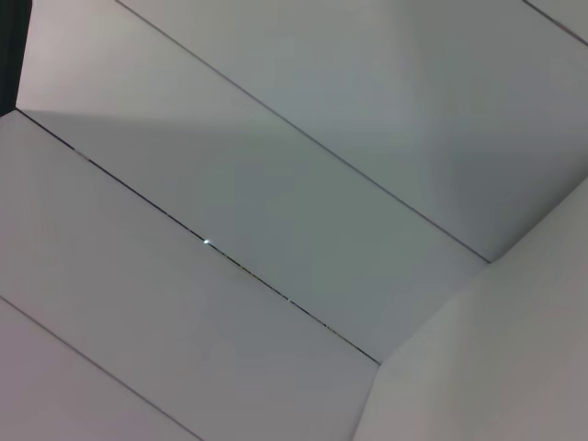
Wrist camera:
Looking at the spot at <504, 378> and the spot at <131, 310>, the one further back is the spot at <131, 310>.
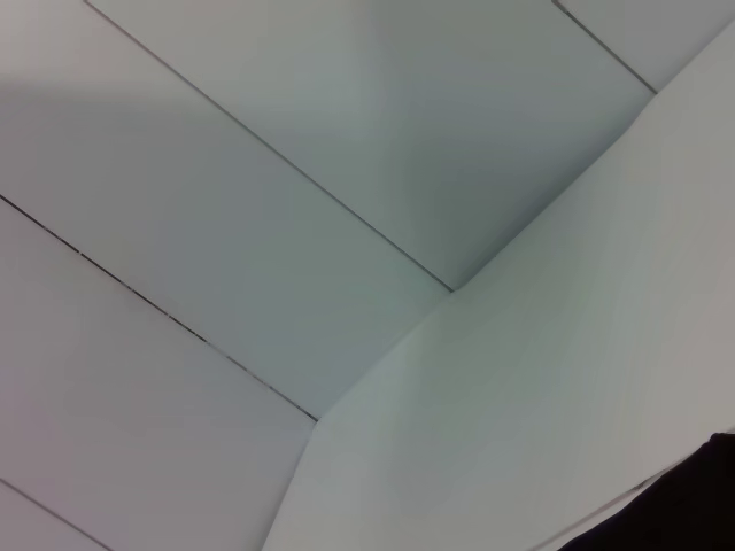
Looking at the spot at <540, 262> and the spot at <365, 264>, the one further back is the spot at <365, 264>.
